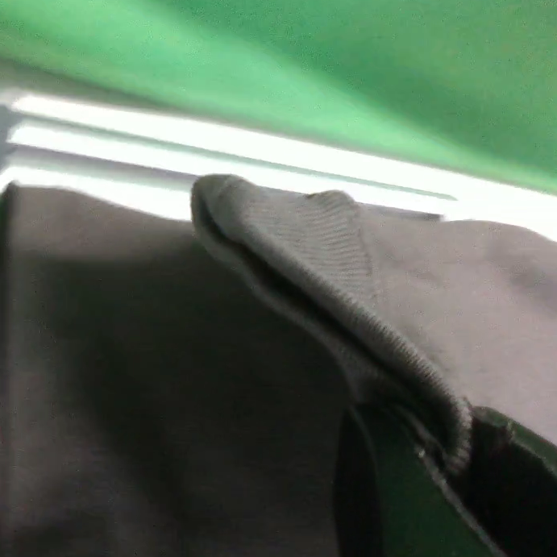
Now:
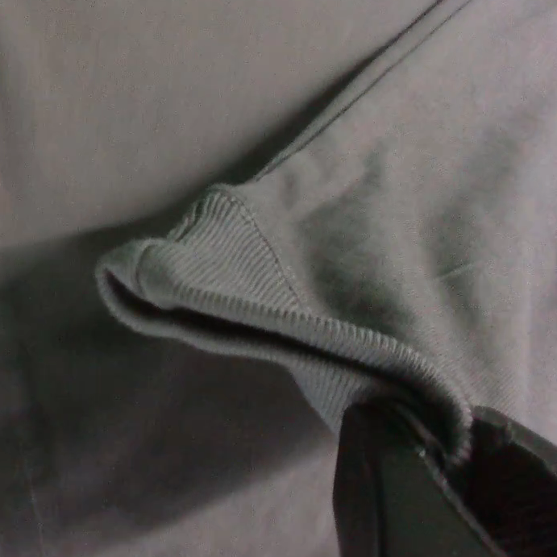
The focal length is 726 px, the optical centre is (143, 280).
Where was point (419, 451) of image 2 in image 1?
on the gripper
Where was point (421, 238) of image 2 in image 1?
out of view
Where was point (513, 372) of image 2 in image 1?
out of view
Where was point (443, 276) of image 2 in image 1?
out of view
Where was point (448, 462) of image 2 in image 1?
on the gripper
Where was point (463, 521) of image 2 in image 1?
on the gripper
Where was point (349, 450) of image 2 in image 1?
on the gripper
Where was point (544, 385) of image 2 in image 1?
out of view
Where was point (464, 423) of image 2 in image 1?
on the gripper
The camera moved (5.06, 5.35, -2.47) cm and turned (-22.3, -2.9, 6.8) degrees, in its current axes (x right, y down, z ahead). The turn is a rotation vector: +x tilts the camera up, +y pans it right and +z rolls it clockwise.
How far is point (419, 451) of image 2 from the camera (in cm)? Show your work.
Match in image 1: it moves with the camera, so can't triangulate
Depth ≈ 10.1 cm
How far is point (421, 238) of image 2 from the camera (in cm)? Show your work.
Match in image 1: out of view, so can't triangulate
Depth ≈ 27.2 cm
